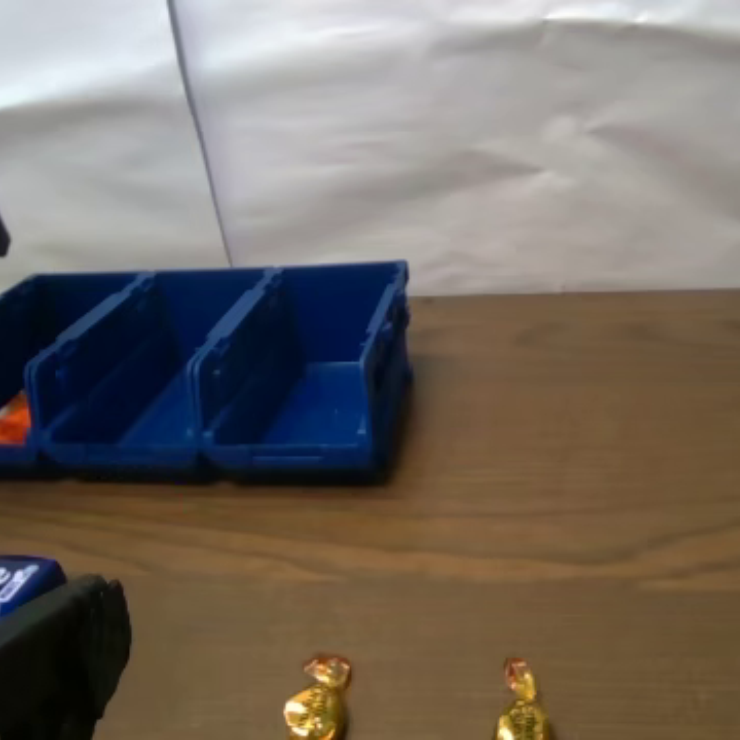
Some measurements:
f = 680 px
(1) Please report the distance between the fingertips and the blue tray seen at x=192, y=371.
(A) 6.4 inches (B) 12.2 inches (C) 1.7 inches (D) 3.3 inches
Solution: B
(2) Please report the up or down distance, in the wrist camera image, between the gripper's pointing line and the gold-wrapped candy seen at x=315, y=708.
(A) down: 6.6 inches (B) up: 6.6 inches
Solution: A
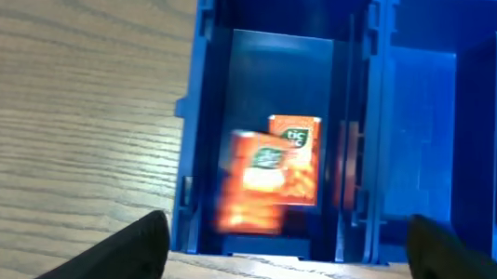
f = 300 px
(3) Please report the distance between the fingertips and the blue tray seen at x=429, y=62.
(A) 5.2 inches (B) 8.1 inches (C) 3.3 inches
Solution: B
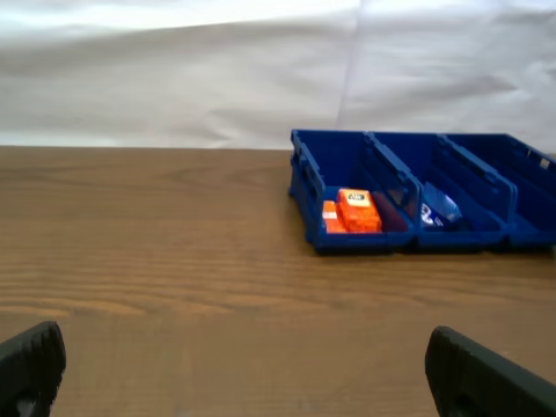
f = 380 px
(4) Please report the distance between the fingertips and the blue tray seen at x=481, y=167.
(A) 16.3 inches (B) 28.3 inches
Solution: A
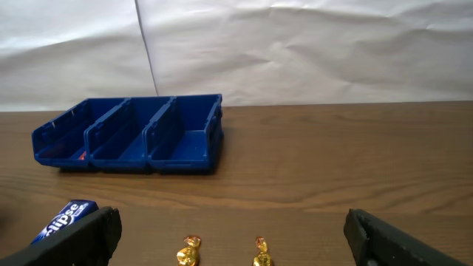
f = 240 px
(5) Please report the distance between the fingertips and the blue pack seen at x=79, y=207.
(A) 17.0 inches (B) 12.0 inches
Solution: B
